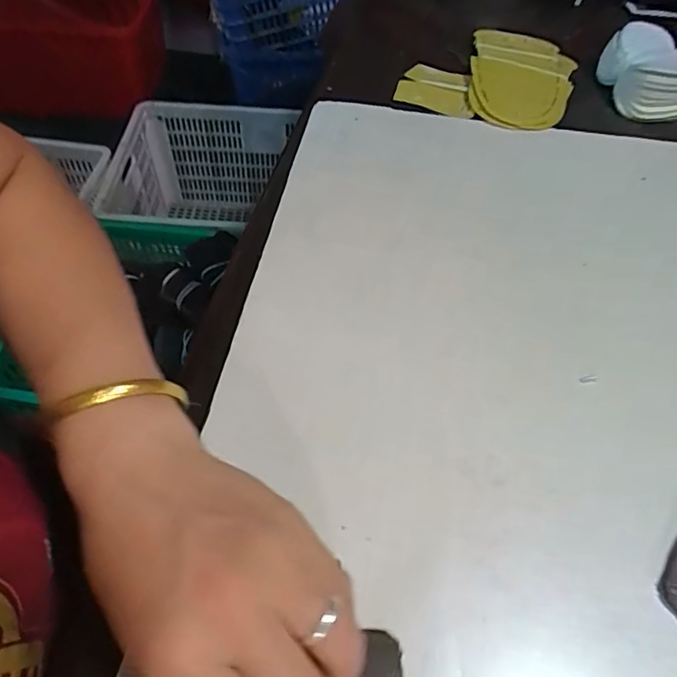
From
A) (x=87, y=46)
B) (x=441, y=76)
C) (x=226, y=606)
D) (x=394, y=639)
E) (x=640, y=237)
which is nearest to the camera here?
(x=226, y=606)

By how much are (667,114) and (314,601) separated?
582mm

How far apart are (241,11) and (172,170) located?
1.696ft

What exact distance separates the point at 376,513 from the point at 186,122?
1.33 m

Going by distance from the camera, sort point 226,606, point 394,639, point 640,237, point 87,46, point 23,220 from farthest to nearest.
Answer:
point 87,46 → point 640,237 → point 23,220 → point 394,639 → point 226,606

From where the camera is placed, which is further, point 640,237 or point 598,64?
point 598,64

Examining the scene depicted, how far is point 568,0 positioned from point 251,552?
33.89 inches

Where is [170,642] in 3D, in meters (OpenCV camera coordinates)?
(-0.055, 0.100, 0.172)

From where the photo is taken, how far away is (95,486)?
20.6 centimetres

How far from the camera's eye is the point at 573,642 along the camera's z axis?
245 mm

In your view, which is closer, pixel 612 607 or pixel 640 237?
pixel 612 607

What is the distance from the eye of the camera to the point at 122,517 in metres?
0.20

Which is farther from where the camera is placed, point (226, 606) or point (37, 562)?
point (37, 562)

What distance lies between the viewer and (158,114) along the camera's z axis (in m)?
1.34

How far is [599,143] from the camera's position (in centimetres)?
49.1

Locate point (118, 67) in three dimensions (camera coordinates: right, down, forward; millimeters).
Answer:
(-644, -790, 1529)

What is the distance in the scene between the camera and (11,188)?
10.55 inches

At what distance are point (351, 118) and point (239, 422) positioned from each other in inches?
13.00

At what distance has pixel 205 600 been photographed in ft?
0.59

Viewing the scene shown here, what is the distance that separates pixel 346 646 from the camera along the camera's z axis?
19.4 cm

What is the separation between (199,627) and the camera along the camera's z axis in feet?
0.57

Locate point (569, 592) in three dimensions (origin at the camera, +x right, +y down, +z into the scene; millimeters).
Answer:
(114, 125, 258)

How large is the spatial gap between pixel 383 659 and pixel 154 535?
12.1cm
